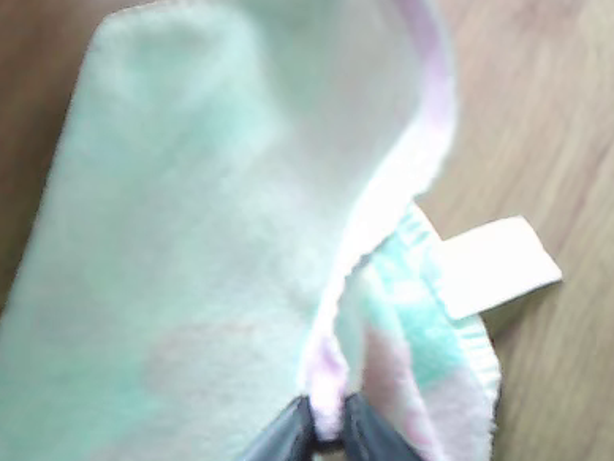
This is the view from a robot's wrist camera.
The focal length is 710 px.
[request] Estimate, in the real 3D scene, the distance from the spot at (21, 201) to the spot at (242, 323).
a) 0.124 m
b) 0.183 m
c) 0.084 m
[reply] a
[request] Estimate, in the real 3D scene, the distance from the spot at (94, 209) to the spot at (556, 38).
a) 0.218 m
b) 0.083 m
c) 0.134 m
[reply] a
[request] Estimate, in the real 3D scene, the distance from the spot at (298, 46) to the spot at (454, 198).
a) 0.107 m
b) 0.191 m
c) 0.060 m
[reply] a
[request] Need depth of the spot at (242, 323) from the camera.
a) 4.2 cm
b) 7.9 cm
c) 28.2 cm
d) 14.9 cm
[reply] c
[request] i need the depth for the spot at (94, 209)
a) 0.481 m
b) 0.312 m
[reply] b
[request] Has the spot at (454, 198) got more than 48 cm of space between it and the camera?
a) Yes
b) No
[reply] b
